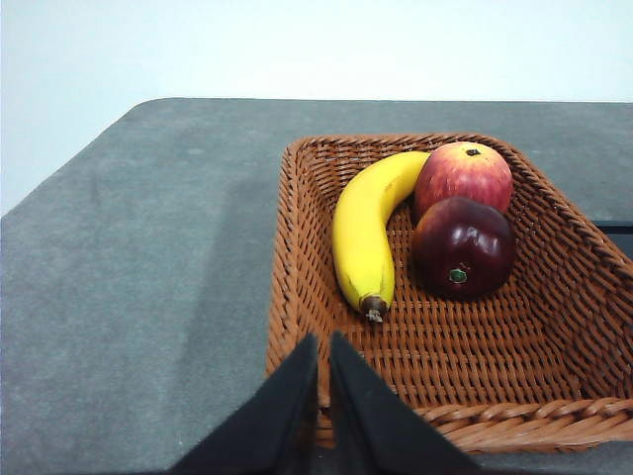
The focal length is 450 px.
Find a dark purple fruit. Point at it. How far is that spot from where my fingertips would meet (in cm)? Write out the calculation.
Where the fingertips would meet: pixel (327, 345), depth ≈ 12.3 cm
Dark purple fruit: pixel (462, 246), depth ≈ 26.7 cm
Forward = object depth − fingertip depth = 26.7 − 12.3 = 14.4 cm
Right of the fingertips ≈ 8.1 cm
Down from the fingertips ≈ -2.4 cm
Total distance = √(forward² + right² + down²) = √(14.4² + 8.1² + (-2.4)²) = 16.7 cm
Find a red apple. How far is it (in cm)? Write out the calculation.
Location: (460, 168)
Edge pixels: (415, 185), (510, 173)
Apparent span = √((510 − 415)² + (185 − 173)²) = 96 px
Actual span ≈ 6.8 cm
Distance from the camera = focal length × actual span ÷ apparent span = 450 × 6.8 ÷ 96 = 31.9 cm
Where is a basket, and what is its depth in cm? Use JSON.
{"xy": [521, 368], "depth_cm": 24.9}
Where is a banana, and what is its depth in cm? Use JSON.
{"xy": [366, 205], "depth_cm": 31.7}
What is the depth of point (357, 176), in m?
0.356
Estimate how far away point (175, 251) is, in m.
0.356
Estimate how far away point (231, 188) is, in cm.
44.8
